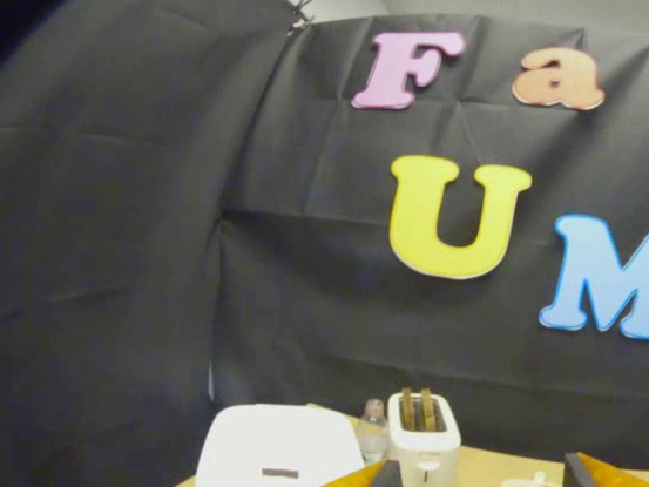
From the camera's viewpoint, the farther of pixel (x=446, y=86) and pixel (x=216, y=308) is pixel (x=216, y=308).
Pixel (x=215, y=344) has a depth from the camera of 116.0 cm.
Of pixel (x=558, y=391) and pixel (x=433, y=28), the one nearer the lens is pixel (x=558, y=391).
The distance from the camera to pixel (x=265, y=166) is 115.0 cm.
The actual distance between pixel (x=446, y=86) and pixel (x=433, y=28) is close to 27.9 cm.
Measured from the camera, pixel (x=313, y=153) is 108.4 cm away.
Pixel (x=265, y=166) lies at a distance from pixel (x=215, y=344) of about 63.5 cm.
